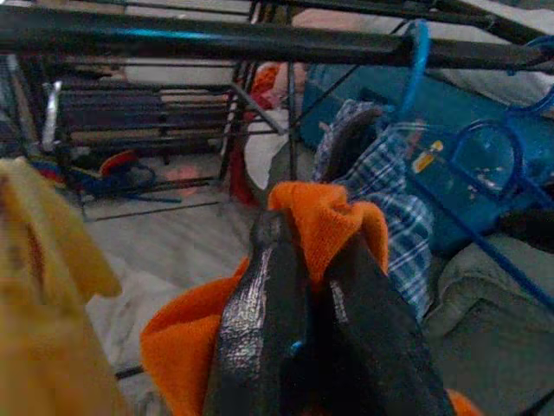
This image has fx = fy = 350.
true distance the spot at pixel column 228, row 335 to the spot at pixel column 174, row 377 (cm): 1.6
the spot at pixel column 174, row 377 distance from lens (cm): 6.4
camera depth of the spot at pixel column 510, row 97 (cm): 62.1
the spot at pixel column 307, row 230 camera range (cm): 7.2
measured distance the spot at pixel column 498, row 295 to the spot at pixel column 174, row 29 (cm): 55.7
